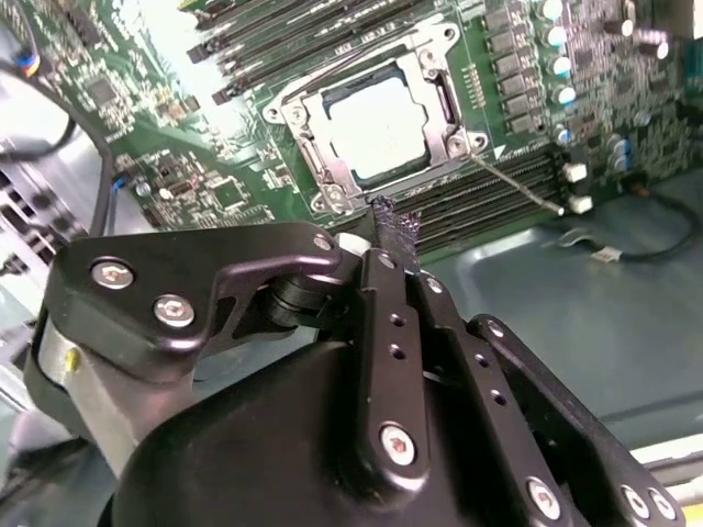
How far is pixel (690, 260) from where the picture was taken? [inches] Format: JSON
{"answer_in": 7.7}
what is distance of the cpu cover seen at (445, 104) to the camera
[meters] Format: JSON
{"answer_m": 0.217}
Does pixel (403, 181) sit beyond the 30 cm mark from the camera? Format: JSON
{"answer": false}
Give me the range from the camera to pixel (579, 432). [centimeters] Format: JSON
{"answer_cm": 8.9}
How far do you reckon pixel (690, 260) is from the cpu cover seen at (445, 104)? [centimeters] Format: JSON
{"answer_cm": 13.4}
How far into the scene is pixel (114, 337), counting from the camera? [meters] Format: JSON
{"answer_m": 0.066}
